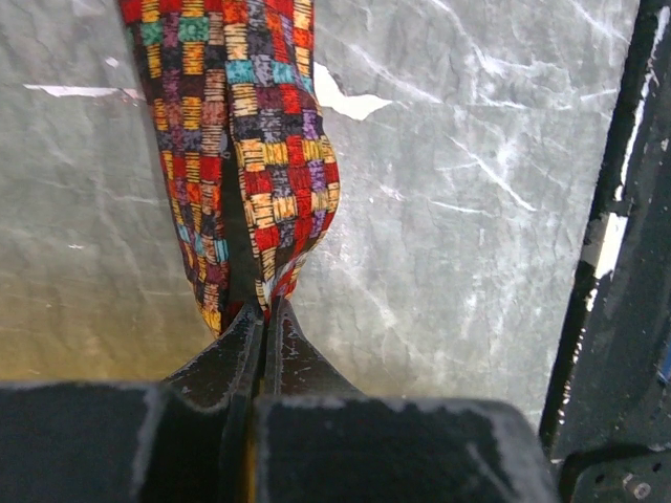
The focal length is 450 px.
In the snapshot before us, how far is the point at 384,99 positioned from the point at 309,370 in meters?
0.11

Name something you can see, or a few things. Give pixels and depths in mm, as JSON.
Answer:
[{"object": "black rail", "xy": [666, 262], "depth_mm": 234}]

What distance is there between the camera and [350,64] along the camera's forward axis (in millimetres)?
154

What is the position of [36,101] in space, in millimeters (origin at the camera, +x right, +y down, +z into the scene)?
(-88, -44, 125)

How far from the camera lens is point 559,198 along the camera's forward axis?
20.3 centimetres

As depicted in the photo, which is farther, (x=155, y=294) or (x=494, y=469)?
(x=155, y=294)

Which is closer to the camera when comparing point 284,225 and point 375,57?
point 284,225

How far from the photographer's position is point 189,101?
0.12 meters

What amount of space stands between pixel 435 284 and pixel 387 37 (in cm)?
9.7

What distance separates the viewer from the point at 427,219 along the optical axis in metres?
0.18

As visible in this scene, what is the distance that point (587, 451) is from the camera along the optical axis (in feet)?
0.85

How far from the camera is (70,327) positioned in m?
0.15

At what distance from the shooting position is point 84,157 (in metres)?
0.13

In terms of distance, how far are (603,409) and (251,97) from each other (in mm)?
247

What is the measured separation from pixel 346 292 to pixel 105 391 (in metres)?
0.15

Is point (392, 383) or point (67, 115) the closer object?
point (67, 115)

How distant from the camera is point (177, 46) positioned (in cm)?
12.0

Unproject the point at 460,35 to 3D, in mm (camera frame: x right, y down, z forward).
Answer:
(44, -77, 165)
